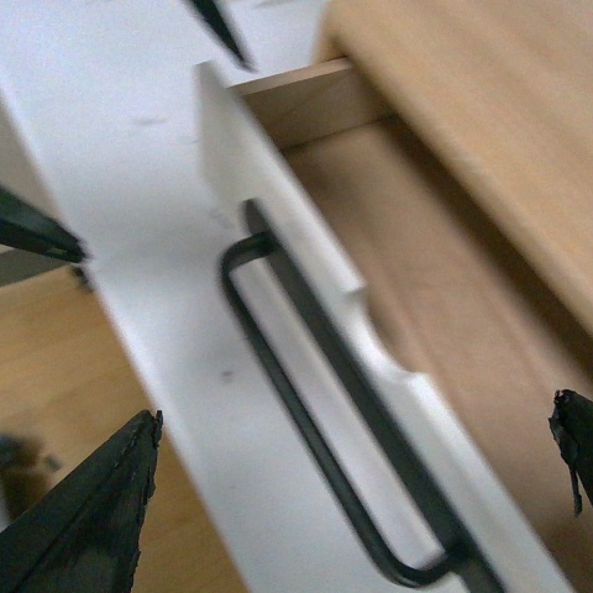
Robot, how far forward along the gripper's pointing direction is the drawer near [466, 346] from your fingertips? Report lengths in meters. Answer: 0.147 m
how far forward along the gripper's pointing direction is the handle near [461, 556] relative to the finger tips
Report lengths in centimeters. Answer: 3.4 cm
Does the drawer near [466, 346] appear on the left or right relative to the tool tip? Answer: Right
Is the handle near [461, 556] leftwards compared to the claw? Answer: No
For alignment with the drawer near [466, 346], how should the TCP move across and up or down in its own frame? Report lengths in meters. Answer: Right by 0.084 m / down by 0.087 m
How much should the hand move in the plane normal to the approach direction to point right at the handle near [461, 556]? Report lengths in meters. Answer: Right by 0.053 m / down by 0.102 m
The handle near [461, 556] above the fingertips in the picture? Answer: No
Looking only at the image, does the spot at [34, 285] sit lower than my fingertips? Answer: No
